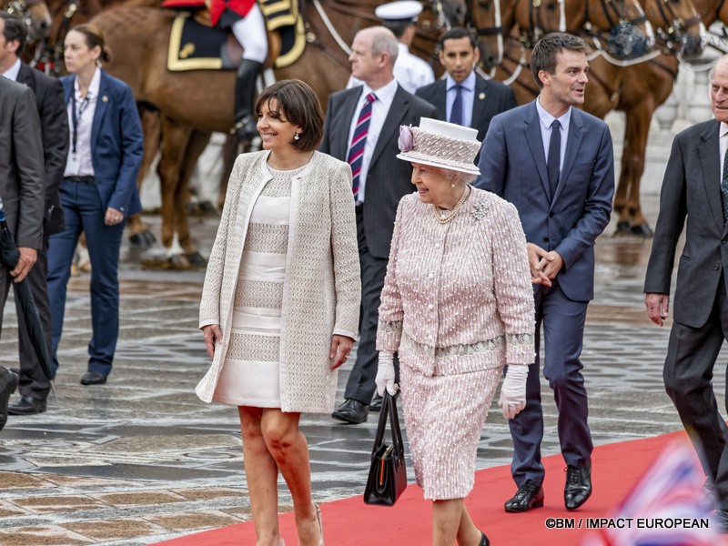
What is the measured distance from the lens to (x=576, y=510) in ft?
33.9

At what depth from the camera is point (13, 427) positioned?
13255mm

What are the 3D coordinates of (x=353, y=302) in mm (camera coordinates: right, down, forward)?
(-36, 102, 9176)

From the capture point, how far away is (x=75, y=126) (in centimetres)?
1611

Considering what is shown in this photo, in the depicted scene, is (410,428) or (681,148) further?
(681,148)

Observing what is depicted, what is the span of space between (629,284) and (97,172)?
10.5 meters

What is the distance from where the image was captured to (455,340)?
858 centimetres

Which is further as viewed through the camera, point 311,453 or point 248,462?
point 311,453

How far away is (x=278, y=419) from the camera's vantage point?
29.4 ft

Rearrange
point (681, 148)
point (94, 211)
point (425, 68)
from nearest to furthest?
point (681, 148) → point (94, 211) → point (425, 68)

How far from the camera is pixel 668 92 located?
109ft

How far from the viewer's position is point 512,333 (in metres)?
8.59

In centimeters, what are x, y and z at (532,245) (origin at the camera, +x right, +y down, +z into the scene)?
(67, -11, 1059)

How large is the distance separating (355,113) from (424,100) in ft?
2.90

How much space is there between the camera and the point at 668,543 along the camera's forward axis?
5105 mm

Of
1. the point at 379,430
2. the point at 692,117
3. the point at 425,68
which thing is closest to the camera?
the point at 379,430

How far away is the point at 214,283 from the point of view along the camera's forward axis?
9.15 m

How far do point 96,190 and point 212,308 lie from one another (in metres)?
6.86

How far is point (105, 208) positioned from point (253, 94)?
10.0 m

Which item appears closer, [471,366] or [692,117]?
[471,366]

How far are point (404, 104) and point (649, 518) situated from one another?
30.3 ft

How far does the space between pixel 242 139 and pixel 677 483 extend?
2126 cm

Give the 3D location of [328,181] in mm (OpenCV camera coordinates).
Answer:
(-121, -315, 9197)
